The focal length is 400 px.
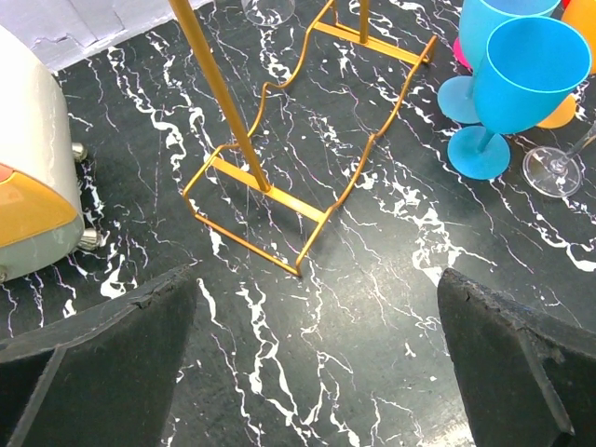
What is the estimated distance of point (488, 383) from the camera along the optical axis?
0.329ft

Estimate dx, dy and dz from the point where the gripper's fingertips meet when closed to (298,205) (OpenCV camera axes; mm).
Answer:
(-5, -38, 273)

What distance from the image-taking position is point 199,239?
1.559ft

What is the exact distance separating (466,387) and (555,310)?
1.187ft

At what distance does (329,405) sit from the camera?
1.296 ft

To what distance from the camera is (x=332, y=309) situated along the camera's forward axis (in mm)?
429

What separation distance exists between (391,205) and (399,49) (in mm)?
229

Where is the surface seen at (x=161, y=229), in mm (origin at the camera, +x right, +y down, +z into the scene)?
(-160, 7, 485)

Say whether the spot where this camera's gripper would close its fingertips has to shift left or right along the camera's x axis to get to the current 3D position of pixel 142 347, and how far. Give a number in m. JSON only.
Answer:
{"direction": "left", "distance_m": 0.047}

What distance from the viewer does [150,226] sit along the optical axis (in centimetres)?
48.8

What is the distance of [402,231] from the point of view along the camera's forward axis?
1.482ft

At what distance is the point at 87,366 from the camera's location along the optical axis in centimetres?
8.2

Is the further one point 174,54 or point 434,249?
point 174,54

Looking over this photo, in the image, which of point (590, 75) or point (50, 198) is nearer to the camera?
point (50, 198)

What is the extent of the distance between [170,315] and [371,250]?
34.4cm

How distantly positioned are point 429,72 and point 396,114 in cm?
8.7

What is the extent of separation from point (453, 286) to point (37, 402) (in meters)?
0.11

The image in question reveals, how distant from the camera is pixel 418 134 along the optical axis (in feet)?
1.62

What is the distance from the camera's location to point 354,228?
1.508 ft

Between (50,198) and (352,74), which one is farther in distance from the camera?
(352,74)

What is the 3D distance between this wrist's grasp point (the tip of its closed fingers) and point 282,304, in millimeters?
297

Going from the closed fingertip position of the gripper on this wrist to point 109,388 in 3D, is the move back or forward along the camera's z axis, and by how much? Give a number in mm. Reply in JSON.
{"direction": "back", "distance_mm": 58}

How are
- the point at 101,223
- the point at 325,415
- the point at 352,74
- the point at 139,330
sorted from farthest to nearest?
the point at 352,74 → the point at 101,223 → the point at 325,415 → the point at 139,330

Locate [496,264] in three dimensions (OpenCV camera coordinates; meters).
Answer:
(0.218, 0.045, 0.426)

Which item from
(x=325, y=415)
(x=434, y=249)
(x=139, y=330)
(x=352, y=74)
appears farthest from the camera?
(x=352, y=74)

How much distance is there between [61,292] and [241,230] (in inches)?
8.45

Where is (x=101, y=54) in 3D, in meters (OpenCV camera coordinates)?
(-0.283, -0.245, 0.600)
